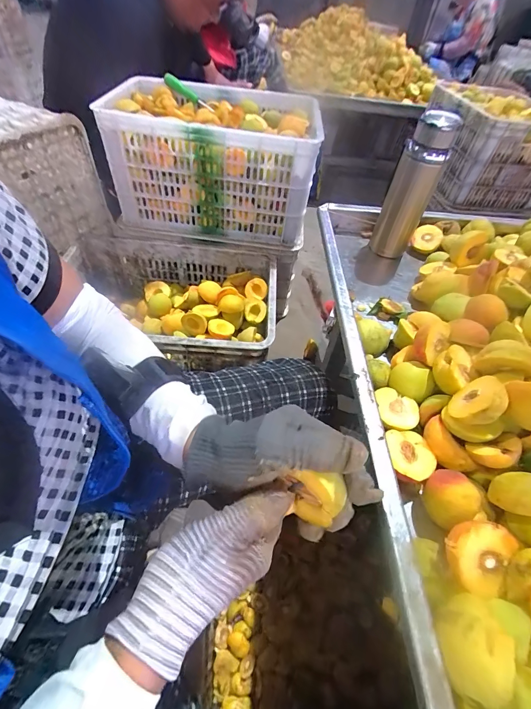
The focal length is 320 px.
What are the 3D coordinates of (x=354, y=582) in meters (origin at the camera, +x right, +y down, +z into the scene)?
(0.172, 0.439, 0.616)

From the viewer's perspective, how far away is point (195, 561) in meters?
0.199

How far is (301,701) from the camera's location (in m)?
0.502

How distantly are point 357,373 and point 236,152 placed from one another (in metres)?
0.585

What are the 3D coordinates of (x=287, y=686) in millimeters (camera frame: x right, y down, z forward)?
(36, 533, 514)

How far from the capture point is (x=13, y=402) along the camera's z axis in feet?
0.628

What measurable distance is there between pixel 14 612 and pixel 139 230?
891 mm

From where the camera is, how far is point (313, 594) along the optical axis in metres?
0.598

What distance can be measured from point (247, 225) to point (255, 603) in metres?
0.835

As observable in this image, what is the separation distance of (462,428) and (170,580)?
1.082 feet

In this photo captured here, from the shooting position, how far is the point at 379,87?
1505 mm

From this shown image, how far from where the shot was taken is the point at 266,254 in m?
0.880

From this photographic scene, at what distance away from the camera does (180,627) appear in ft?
0.613

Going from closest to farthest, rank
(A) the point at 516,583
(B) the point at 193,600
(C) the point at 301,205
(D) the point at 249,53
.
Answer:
1. (B) the point at 193,600
2. (A) the point at 516,583
3. (C) the point at 301,205
4. (D) the point at 249,53

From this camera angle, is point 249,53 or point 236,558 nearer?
point 236,558

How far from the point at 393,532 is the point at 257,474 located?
0.559 feet

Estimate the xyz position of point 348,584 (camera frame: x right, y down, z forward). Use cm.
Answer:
(15.8, 44.1, 61.3)

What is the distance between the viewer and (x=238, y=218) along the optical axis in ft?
2.748

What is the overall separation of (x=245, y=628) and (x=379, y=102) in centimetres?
191.0

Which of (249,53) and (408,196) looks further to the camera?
(249,53)

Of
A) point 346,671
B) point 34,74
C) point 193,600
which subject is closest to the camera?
point 193,600

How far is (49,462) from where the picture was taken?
21.1 centimetres

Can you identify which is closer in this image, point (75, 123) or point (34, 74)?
point (75, 123)
